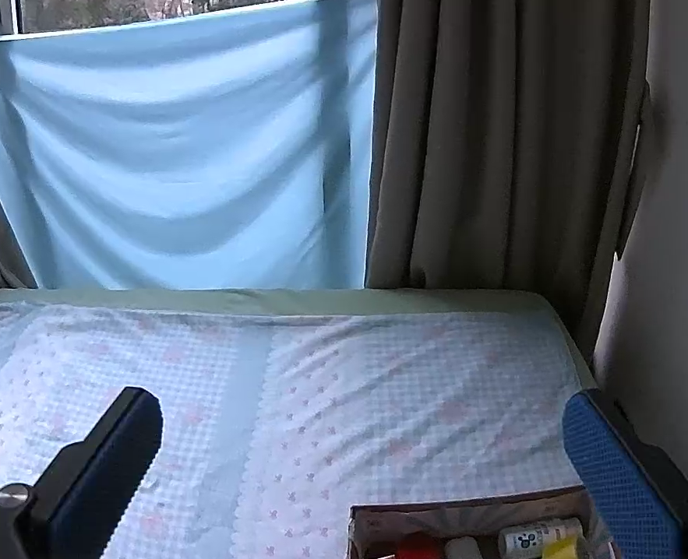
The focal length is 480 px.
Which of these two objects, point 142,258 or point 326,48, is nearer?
point 326,48

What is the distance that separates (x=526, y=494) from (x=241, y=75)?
1.010 metres

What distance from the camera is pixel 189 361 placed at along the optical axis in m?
0.863

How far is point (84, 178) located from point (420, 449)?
108.2cm

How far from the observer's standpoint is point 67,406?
2.475ft

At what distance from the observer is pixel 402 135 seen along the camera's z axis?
2.904 ft

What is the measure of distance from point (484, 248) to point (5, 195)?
1.325 m

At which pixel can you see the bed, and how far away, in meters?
(280, 427), 0.732 meters

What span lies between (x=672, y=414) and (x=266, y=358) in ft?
2.538

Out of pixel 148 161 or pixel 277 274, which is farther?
pixel 277 274

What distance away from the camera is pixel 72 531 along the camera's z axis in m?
0.068

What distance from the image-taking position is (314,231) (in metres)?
1.221

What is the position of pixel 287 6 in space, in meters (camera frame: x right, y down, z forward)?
(-0.132, -0.614, 0.948)

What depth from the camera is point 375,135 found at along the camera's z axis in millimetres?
916

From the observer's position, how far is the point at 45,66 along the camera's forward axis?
0.993m

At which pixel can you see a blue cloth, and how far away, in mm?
[171, 155], 1120 mm

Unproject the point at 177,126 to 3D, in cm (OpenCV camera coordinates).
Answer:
(-41.3, -37.2, 108.3)

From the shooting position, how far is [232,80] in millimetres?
1029

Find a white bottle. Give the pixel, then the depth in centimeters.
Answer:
[538, 536], 48.9 centimeters

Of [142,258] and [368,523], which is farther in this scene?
[142,258]
